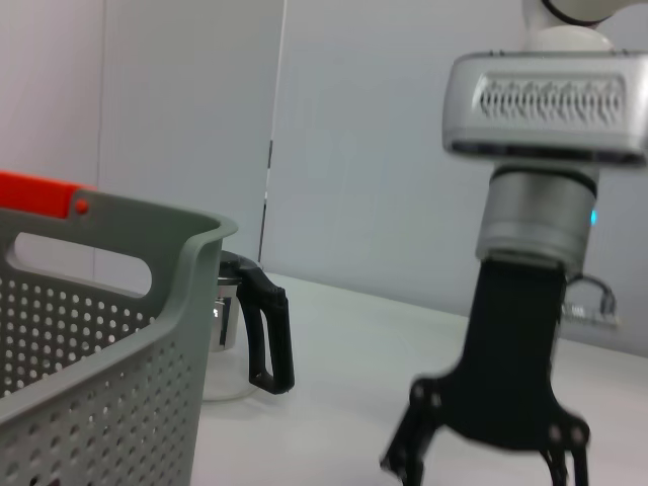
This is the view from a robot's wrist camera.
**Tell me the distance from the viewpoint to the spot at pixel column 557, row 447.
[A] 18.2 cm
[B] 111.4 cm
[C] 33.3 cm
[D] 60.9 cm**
[C] 33.3 cm

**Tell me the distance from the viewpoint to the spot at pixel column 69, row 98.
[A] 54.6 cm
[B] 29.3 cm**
[A] 54.6 cm

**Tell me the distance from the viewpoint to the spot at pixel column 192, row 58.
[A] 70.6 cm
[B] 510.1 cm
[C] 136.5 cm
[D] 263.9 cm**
[A] 70.6 cm

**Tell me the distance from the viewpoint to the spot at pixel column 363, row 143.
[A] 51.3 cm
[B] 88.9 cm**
[B] 88.9 cm

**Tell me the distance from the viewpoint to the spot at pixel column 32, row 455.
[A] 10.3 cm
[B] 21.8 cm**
[B] 21.8 cm

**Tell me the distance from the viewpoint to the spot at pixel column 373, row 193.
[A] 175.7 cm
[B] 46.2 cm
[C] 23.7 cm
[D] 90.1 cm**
[D] 90.1 cm

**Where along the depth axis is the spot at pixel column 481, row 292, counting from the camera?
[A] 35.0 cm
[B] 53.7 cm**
[A] 35.0 cm

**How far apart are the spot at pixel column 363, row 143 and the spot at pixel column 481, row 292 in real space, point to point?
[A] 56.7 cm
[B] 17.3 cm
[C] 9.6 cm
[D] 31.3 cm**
[A] 56.7 cm

